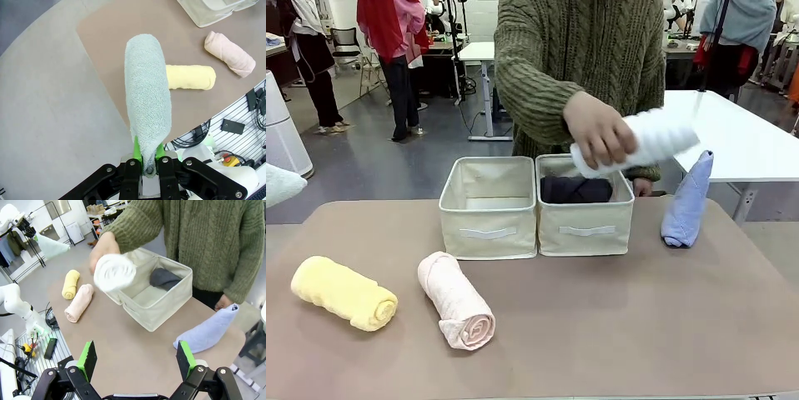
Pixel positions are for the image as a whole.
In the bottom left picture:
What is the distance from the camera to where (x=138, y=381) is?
1.620 ft

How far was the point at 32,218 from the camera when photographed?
2.937m

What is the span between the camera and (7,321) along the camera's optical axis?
98.53 inches

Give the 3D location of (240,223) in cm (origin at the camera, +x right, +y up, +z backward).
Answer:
(36.9, 27.3, -36.9)

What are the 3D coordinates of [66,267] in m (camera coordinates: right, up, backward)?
(-1.490, 0.787, -3.083)

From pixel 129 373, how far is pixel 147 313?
0.230 meters

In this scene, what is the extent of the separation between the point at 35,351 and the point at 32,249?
12.361 ft

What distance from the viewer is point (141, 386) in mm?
480

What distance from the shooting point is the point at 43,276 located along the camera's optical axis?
3.206 m

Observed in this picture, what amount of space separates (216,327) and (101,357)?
45.2 centimetres

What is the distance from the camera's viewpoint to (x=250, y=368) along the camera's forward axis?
1.073m

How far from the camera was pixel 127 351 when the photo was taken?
22.92 inches

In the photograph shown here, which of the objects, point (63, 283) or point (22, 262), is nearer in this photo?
point (63, 283)

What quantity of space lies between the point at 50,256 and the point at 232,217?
96.0 centimetres

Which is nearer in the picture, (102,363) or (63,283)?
(102,363)

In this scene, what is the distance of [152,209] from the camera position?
503mm

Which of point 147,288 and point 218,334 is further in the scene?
point 147,288
